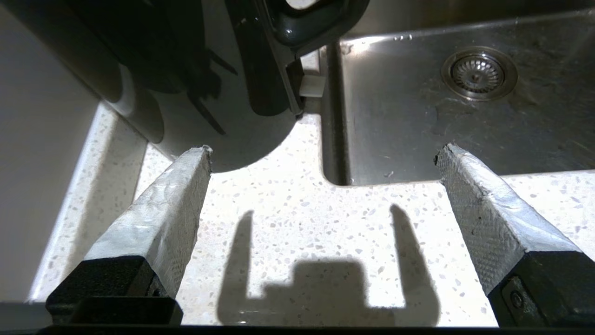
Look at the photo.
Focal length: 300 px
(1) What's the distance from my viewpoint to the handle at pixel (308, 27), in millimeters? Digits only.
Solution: 173
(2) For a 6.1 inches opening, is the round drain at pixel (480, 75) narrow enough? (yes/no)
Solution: yes
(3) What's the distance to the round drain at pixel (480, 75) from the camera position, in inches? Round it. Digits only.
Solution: 20
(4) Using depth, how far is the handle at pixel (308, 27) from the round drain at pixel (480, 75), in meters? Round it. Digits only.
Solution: 0.46
